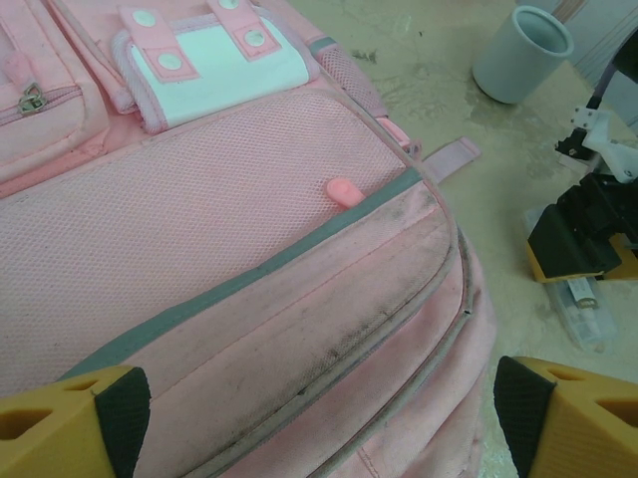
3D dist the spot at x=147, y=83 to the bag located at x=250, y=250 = 115 millimeters
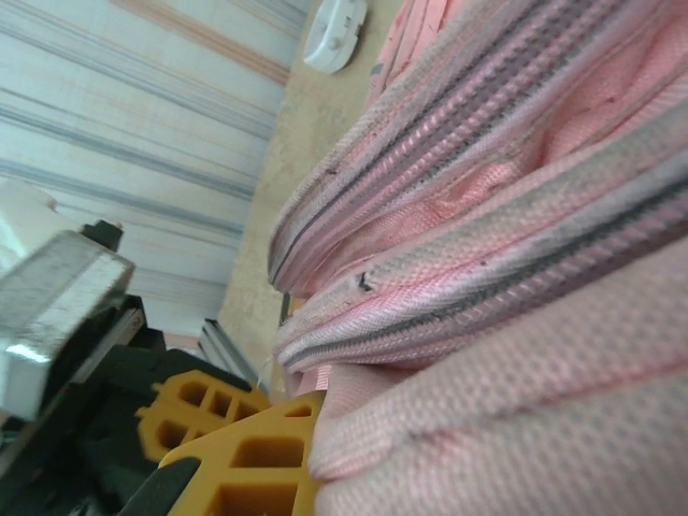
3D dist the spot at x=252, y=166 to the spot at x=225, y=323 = 288 millimeters
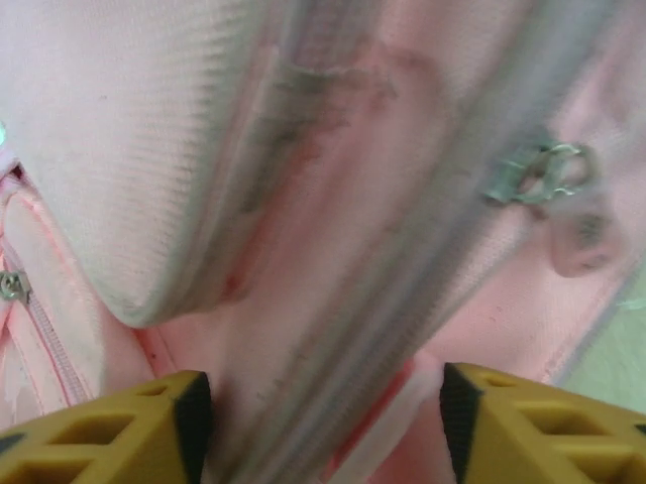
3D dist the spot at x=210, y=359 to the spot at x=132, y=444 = 40 millimeters
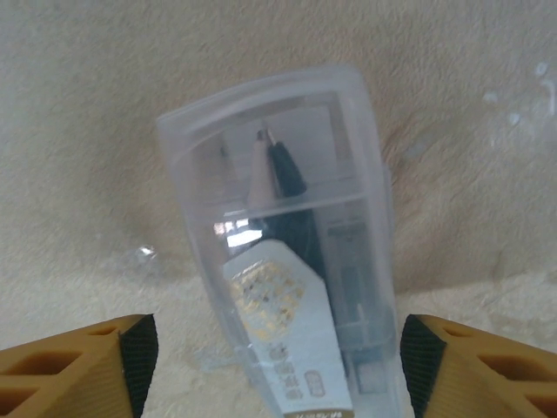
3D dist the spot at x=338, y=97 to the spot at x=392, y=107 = 12 millimeters
